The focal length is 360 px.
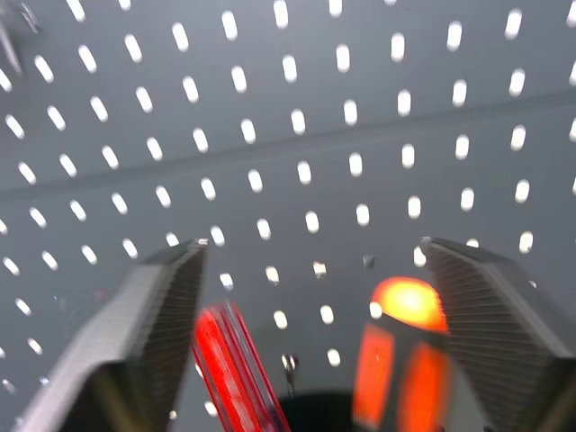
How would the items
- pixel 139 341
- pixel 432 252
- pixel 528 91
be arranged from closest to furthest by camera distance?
pixel 139 341 < pixel 432 252 < pixel 528 91

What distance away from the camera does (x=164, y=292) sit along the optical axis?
7.1cm

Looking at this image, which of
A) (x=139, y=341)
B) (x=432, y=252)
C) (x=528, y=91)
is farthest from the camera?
(x=528, y=91)

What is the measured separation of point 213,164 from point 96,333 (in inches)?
5.05

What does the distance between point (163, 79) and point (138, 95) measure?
0.051ft

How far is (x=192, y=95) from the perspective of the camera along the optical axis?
17.8 centimetres

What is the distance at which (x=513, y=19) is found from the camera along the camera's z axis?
0.159 meters

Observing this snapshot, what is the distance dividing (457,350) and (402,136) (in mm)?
113

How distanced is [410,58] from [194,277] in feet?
0.473

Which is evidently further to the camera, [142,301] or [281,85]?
[281,85]

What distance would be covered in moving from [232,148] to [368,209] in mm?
75

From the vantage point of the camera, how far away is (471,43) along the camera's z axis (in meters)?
0.163

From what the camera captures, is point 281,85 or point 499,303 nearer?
point 499,303

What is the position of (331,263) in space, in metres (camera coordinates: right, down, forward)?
(0.023, 0.024, 0.183)

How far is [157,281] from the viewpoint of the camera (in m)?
0.074

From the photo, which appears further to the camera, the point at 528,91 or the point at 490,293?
the point at 528,91

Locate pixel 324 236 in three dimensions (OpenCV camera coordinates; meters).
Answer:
(0.019, 0.010, 0.181)

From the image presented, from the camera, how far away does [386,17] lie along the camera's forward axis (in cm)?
16.5

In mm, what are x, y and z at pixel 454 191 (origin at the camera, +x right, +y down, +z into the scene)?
(82, -12, 173)

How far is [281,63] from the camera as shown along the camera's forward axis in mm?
173

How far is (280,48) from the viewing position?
0.564 feet

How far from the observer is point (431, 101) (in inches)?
6.65

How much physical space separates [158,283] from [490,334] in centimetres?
7.0
